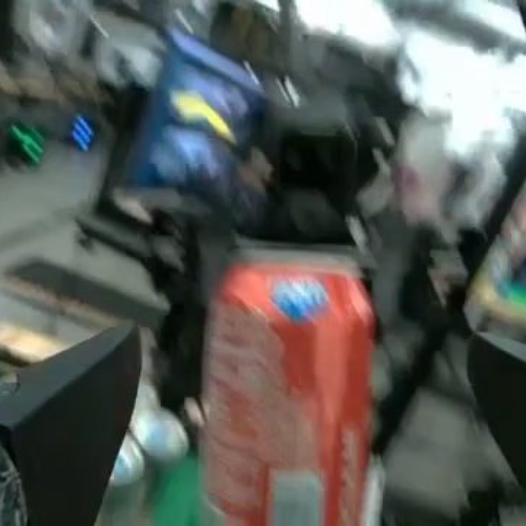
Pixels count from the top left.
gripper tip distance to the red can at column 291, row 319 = 2.2 inches
